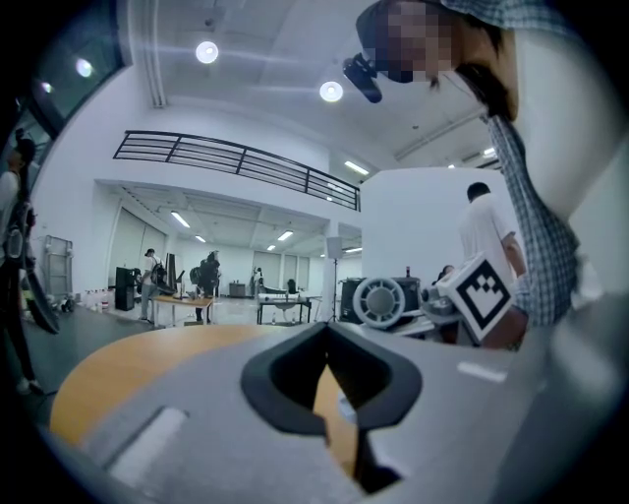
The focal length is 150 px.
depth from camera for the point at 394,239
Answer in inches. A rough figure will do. 97
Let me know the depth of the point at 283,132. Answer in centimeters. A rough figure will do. 279
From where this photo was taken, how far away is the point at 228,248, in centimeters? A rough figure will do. 481
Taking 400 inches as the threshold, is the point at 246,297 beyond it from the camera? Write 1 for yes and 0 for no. 0
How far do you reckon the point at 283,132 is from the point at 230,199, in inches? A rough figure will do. 82
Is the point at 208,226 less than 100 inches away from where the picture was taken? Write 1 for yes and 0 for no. 0
